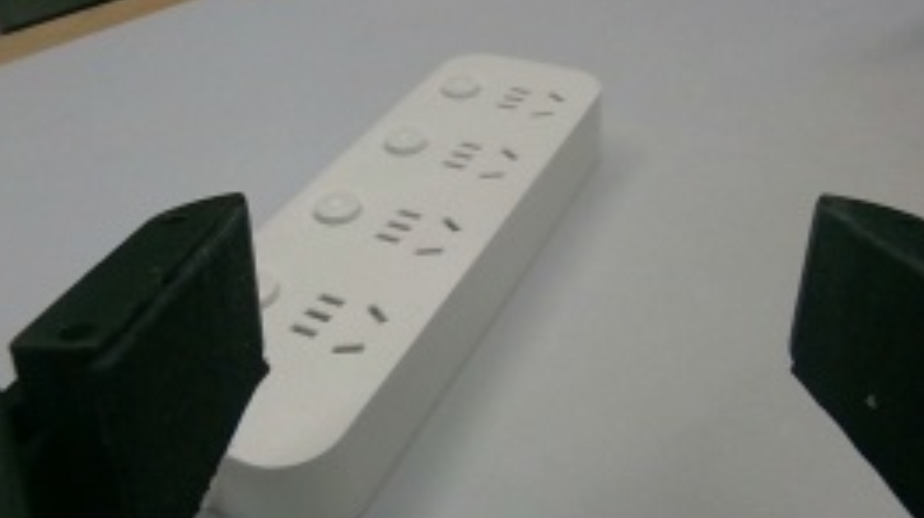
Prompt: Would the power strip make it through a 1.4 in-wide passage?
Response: Nope

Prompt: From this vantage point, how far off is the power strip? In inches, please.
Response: 8.9

